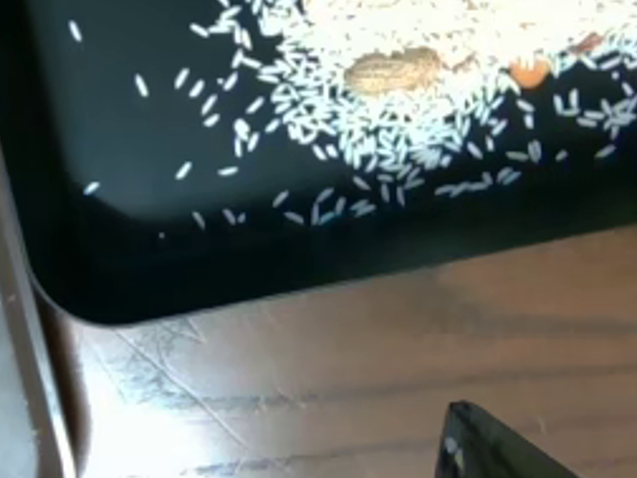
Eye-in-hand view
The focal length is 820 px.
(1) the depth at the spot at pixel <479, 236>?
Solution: About 27.0 centimeters
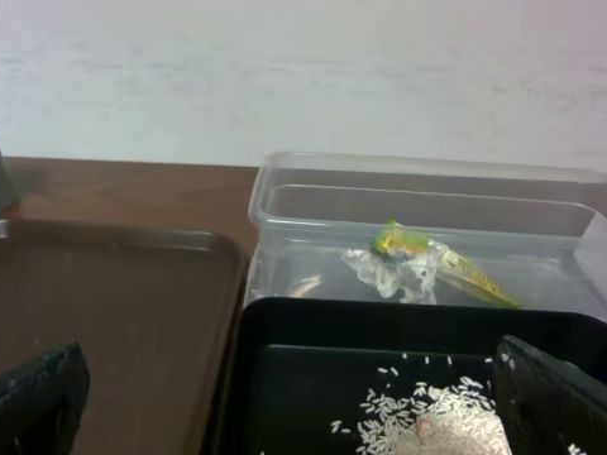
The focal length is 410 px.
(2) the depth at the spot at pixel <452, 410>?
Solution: About 27.8 centimeters
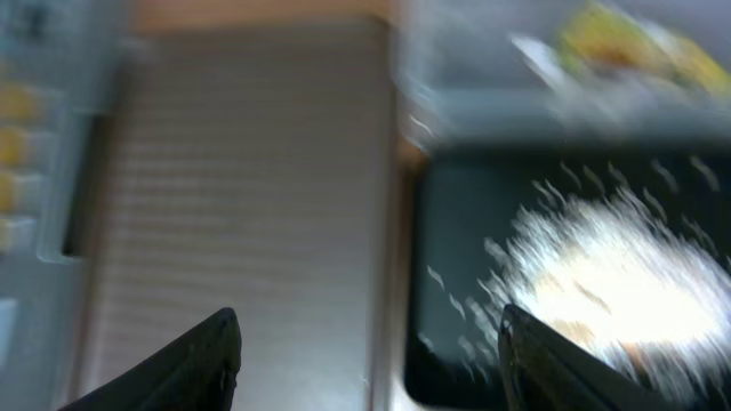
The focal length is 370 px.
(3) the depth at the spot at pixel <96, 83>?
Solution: About 37.2 centimeters
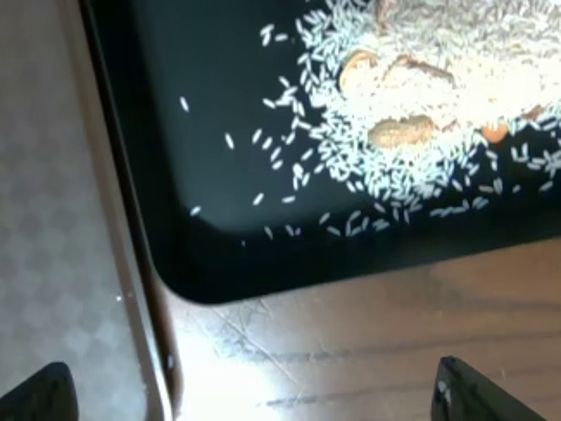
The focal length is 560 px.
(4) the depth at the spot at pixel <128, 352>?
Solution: About 28.0 centimeters
